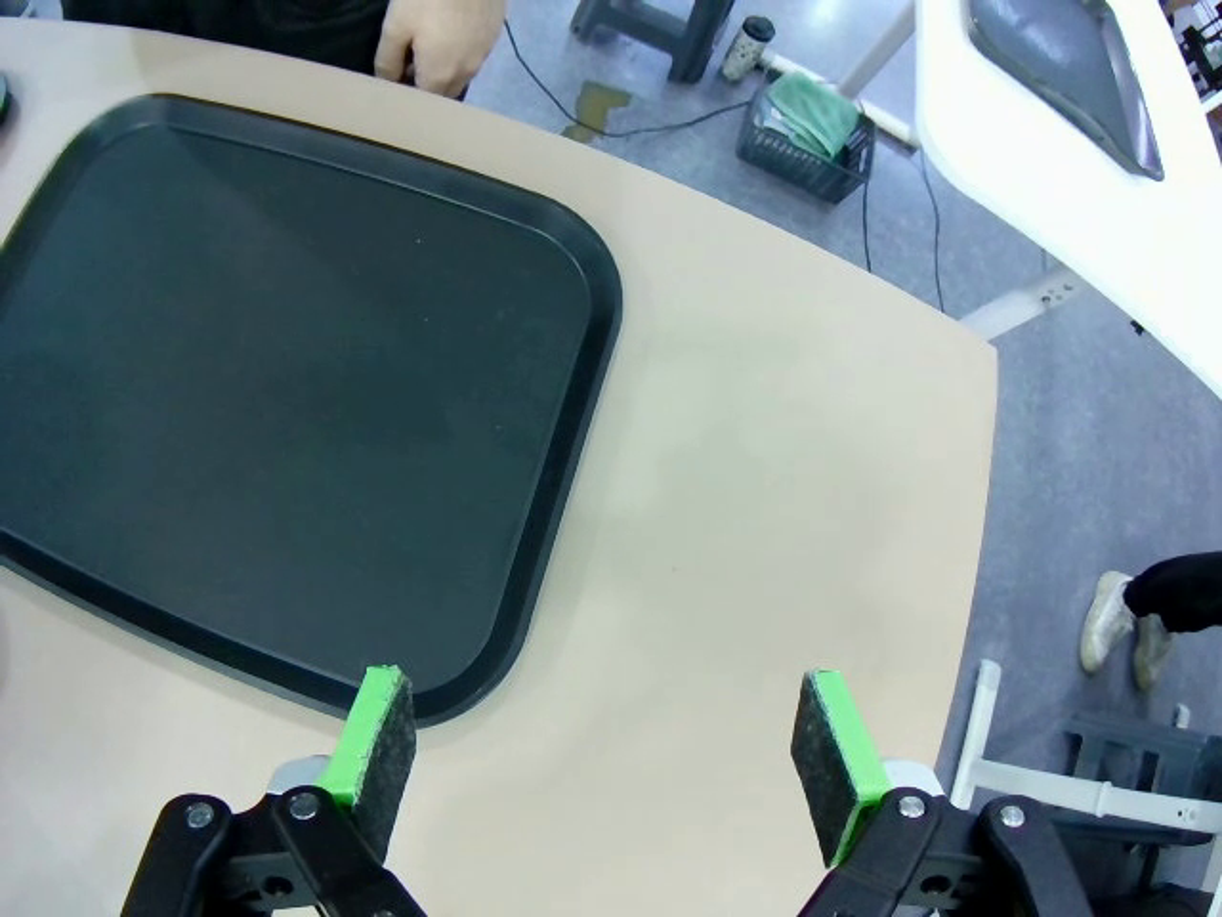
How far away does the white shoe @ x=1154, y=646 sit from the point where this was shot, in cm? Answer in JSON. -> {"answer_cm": 141.4}
